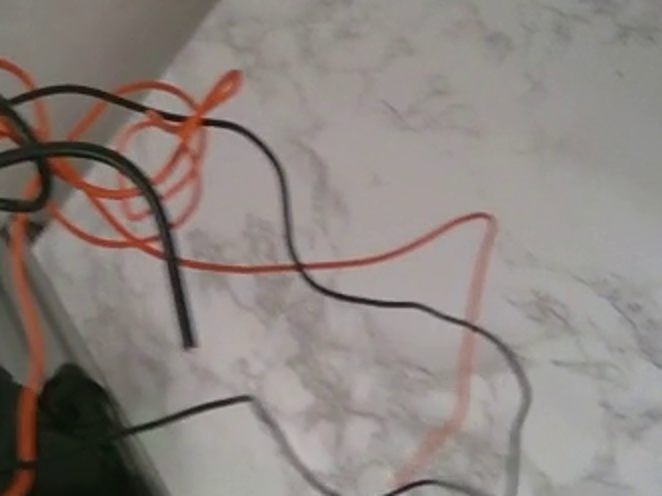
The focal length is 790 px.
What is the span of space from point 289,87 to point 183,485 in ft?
0.893

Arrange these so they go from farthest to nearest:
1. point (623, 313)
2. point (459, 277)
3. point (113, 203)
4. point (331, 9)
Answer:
point (113, 203) → point (331, 9) → point (459, 277) → point (623, 313)

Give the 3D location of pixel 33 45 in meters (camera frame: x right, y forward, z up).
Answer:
(-0.245, 0.637, 0.167)

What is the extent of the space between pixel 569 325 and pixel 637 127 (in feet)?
0.330

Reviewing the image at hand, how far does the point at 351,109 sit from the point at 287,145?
0.166 ft

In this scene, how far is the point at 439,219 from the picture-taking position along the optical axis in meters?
0.423

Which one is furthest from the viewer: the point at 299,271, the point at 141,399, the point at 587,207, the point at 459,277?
the point at 141,399

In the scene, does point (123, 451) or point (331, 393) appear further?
point (123, 451)

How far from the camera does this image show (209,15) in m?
0.711

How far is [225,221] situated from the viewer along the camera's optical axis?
1.724ft

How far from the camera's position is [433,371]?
38.6 centimetres

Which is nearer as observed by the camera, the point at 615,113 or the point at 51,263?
the point at 615,113

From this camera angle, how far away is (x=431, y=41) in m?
0.483

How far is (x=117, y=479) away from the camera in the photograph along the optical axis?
46.3 centimetres

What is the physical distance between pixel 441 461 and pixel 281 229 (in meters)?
0.186

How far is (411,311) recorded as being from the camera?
40.8 cm

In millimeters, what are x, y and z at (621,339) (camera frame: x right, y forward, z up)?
(122, 341, -39)

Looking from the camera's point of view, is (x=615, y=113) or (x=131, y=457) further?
(x=131, y=457)

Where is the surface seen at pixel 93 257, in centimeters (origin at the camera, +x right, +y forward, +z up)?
(-18.4, 59.9, -0.7)

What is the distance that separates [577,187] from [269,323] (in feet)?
0.612

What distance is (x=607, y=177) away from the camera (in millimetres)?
377

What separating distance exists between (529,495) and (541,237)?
12.1 cm

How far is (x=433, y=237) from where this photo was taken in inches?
16.52
